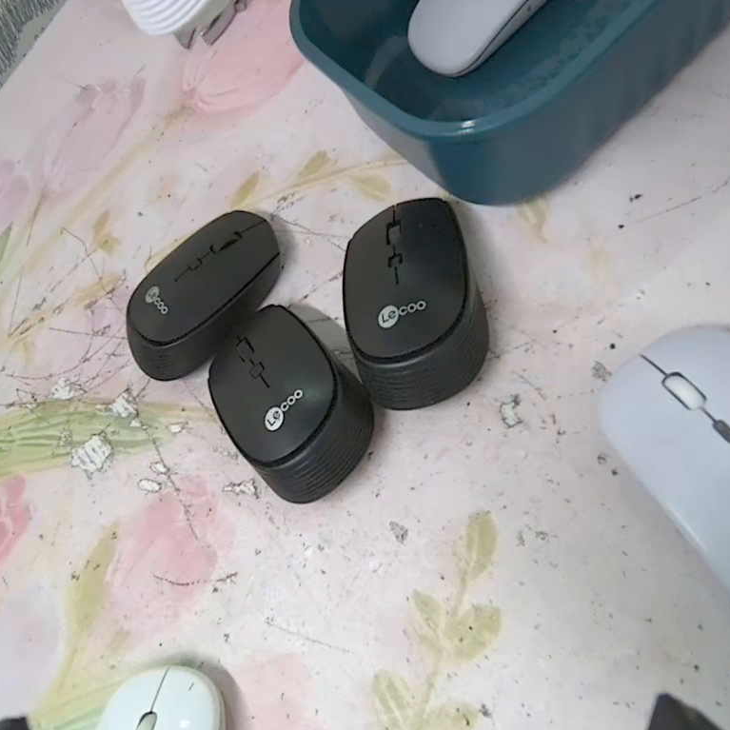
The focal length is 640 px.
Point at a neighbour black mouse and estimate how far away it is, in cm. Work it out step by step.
Location: (292, 405)
Endpoints: (237, 449), (338, 362)
Size in the image = √((338 − 237)² + (449 − 362)²) = 133 px
Actual size ≈ 5.5 cm
Distance from the camera = focal length × actual size / size in the image = 640 × 5.5 / 133 = 26.5 cm
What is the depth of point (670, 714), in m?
0.09
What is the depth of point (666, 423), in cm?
21.3
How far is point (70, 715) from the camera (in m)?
0.30
